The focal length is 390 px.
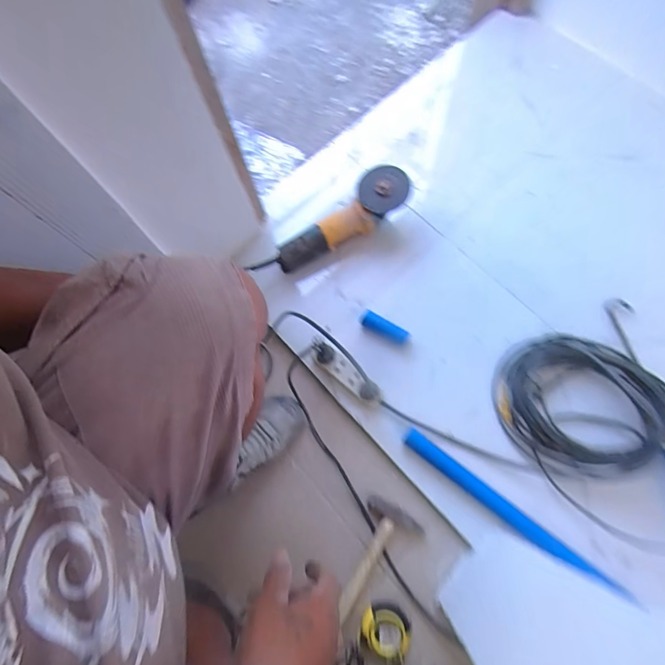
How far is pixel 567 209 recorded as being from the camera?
0.806 meters

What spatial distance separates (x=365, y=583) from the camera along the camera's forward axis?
62.8 cm

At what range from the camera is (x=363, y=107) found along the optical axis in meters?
1.041

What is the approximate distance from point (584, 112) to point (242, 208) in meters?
0.789

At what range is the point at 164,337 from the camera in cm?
29.3

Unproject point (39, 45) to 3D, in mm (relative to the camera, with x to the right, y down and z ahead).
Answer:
(-363, -355, 486)

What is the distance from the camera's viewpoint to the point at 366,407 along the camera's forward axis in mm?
700

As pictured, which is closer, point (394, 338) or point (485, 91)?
point (394, 338)

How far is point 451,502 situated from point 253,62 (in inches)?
49.21

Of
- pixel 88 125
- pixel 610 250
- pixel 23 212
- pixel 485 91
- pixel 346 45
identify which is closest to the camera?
pixel 23 212

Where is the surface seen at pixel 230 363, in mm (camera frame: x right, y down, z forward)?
(-81, 24, 313)

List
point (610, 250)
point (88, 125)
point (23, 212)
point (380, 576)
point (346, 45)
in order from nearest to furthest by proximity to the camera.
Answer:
point (23, 212), point (88, 125), point (380, 576), point (610, 250), point (346, 45)

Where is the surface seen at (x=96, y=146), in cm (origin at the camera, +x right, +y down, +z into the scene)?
(-35.7, -28.1, 59.3)

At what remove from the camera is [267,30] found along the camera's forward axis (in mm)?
1216

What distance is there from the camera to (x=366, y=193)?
742 millimetres

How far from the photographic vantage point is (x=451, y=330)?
74.1cm

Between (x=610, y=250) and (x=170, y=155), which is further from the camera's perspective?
(x=610, y=250)

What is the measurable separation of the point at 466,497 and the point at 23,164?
748 millimetres

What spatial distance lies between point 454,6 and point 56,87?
52.56 inches

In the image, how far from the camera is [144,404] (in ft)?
0.997

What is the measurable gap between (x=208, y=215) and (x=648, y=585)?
0.923 metres

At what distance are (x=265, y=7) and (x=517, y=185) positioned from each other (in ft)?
3.554

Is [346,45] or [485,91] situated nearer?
[485,91]
